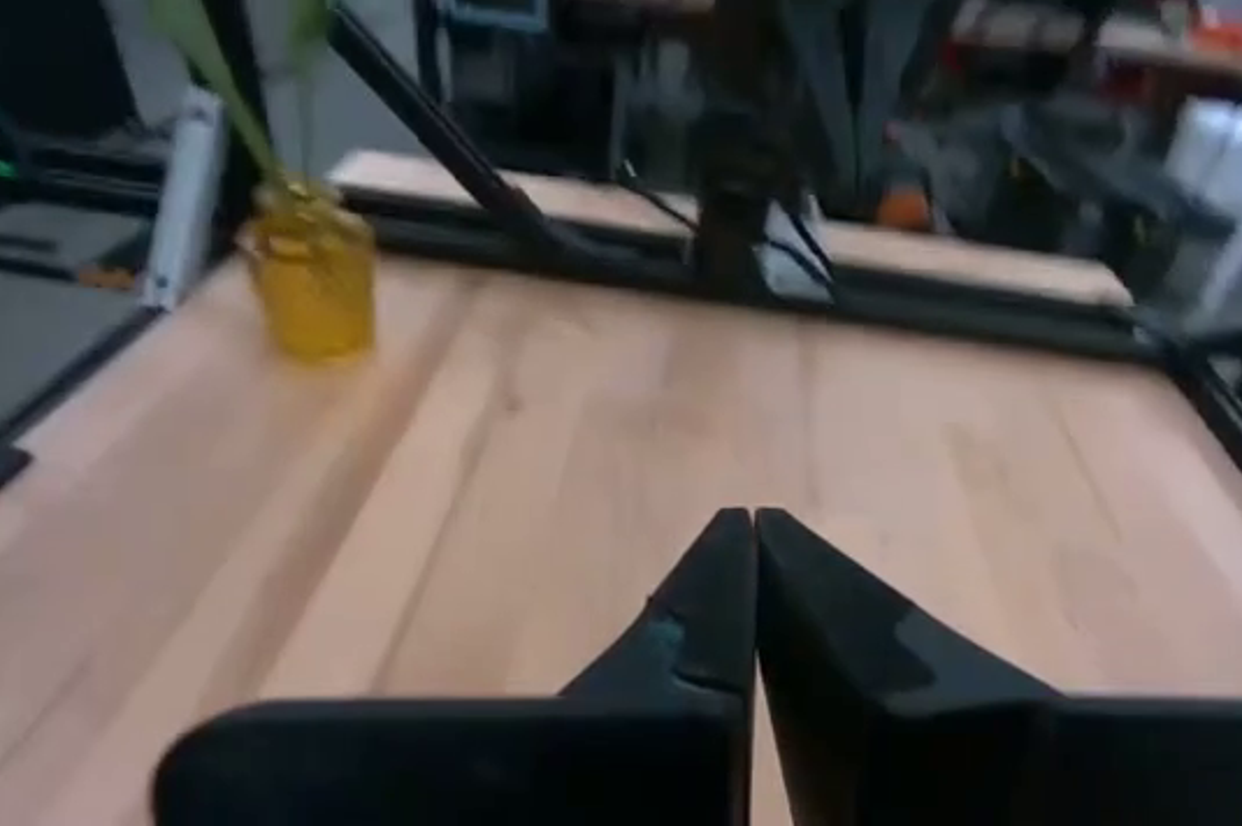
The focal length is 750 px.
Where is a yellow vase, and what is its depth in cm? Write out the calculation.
Location: (302, 242)
Edge pixels: (308, 186), (308, 360)
Apparent size = 360 - 186 = 174 px
Actual size ≈ 10.4 cm
Distance = focal length · actual size / apparent size = 750 · 10.4 / 174 = 44.8 cm
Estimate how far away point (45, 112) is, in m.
2.289
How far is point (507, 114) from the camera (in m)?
2.626
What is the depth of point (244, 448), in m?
0.403
